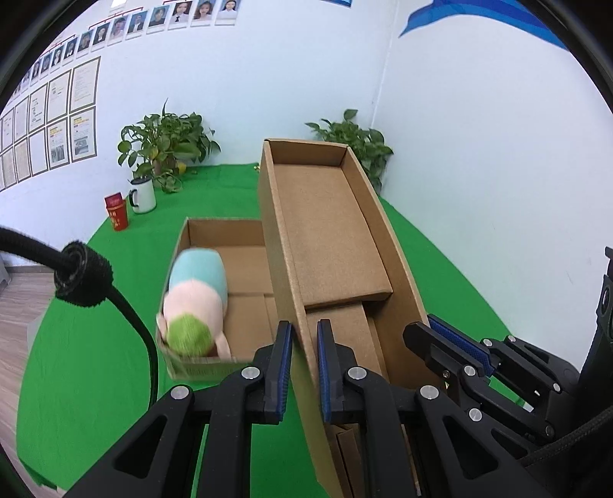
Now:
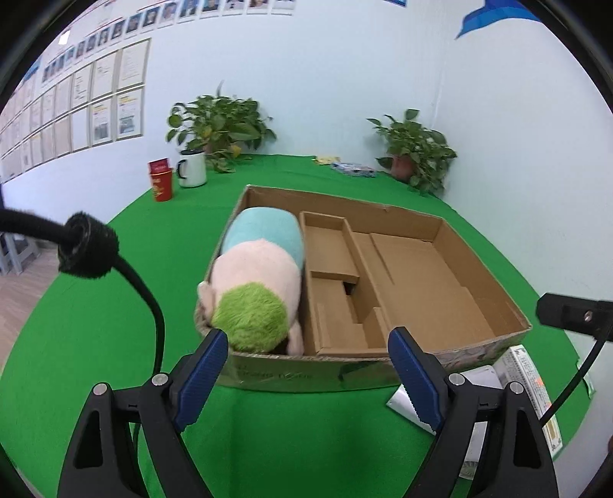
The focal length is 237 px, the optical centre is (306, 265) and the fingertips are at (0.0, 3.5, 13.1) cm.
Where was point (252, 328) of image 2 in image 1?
[188, 343]
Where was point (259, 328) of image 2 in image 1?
[192, 342]
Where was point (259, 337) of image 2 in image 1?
[193, 348]
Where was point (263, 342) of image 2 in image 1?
[196, 351]
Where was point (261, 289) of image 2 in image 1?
[191, 316]
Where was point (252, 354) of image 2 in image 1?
[192, 359]
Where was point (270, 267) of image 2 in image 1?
[197, 299]
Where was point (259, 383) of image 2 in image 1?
[201, 378]
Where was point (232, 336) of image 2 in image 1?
[178, 348]
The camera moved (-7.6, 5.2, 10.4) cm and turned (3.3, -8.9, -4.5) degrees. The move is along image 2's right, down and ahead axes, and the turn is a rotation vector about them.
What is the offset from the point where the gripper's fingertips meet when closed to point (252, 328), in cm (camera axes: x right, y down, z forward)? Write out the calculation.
In image 1: (188, 343)
Lens distortion: too large to triangulate
Estimated depth ≈ 17.8 cm
Right of the camera ≈ -4.3 cm
Down from the camera ≈ 5.0 cm
Offset = (right, down, depth) - fingertips = (-4.3, 5.0, 17.8) - (0.0, 3.5, 13.1) = (-4.3, 1.5, 4.7) cm
Would the fingertips close on that exact spot? no
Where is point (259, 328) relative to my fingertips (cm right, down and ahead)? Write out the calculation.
In image 1: (192, 342)
Lens distortion: too large to triangulate
Estimated depth ≈ 18.1 cm
Right of the camera ≈ -3.7 cm
Down from the camera ≈ 5.0 cm
Offset = (right, down, depth) - fingertips = (-3.7, 5.0, 18.1) - (0.0, 3.5, 13.1) = (-3.7, 1.5, 5.0) cm
Would the fingertips close on that exact spot? no
